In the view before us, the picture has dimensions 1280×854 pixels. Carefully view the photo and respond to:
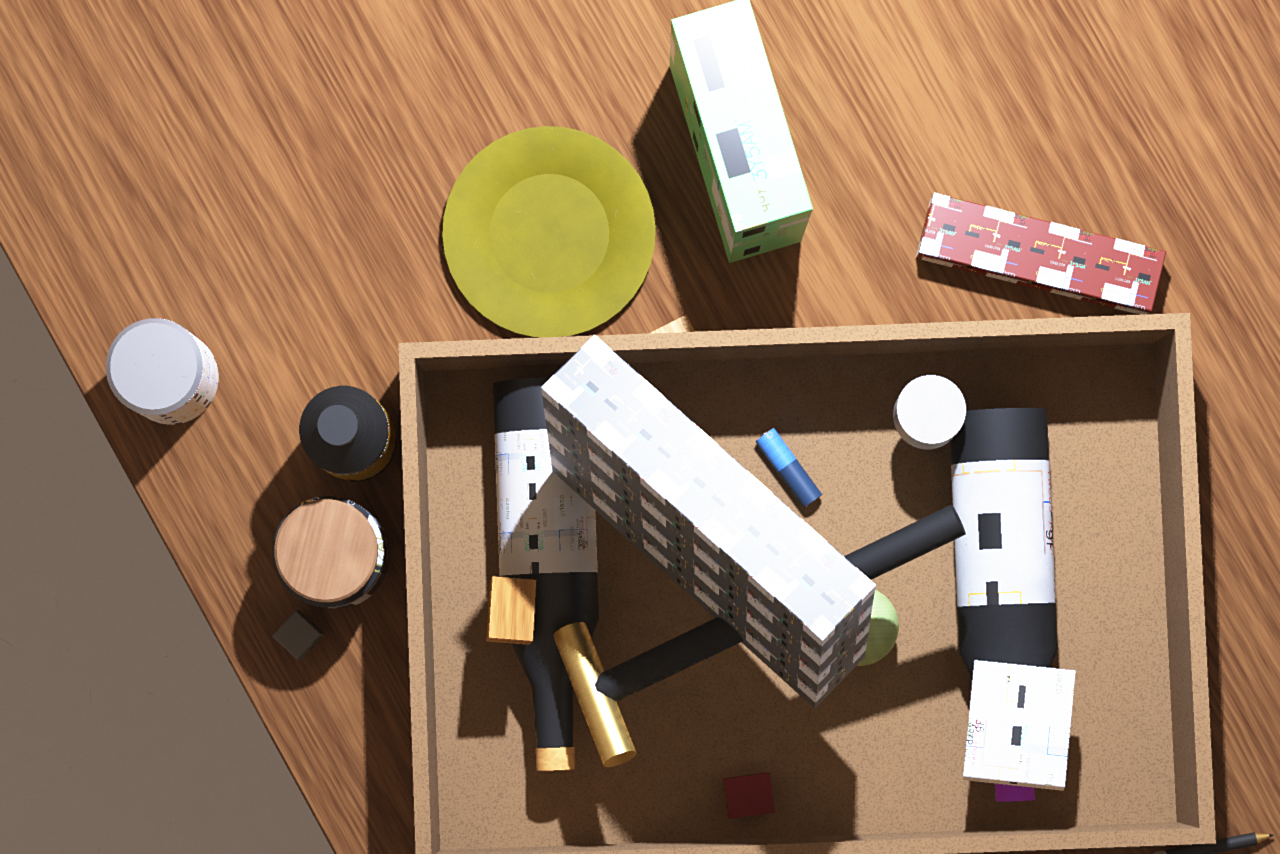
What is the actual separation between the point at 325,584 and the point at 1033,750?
552 mm

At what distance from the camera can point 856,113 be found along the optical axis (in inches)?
113.57

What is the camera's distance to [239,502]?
9.395 ft

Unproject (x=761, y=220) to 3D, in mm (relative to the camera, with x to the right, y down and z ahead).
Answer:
(90, -152, 2677)

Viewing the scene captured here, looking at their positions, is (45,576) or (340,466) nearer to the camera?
(340,466)

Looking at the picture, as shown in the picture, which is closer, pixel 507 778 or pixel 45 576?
pixel 507 778

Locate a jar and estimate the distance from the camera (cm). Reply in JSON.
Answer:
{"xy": [330, 552], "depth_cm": 276.3}

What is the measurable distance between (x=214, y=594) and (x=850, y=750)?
20.25 inches

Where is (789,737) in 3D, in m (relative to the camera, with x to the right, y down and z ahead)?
(0.117, 0.243, 2.847)

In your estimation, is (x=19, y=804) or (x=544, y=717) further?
(x=19, y=804)

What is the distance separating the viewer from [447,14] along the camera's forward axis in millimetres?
2891

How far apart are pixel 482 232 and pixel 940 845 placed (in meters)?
0.602

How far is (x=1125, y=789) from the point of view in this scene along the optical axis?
9.331 feet

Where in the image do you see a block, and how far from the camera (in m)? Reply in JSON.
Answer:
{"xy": [749, 795], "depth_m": 2.827}

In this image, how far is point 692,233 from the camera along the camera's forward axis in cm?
287.8

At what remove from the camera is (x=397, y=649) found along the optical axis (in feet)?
9.368

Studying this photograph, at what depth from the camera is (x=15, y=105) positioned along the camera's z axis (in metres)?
2.886

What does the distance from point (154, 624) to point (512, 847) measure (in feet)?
2.868

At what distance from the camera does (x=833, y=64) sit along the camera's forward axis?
2888 mm
